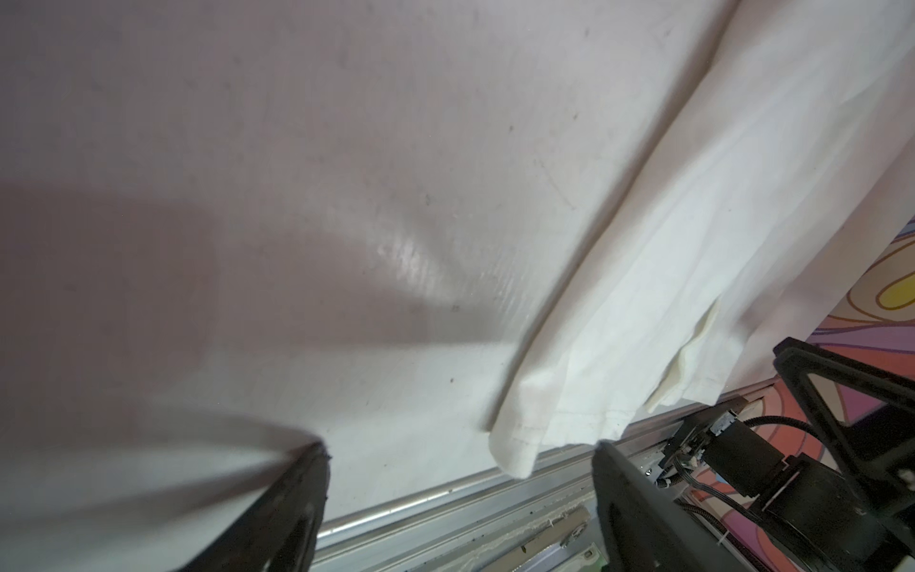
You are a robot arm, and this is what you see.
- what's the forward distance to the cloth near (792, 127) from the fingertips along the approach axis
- 7.0 cm or so.
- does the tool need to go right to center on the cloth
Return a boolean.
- True
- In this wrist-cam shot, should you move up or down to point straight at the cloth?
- Needs to go up.
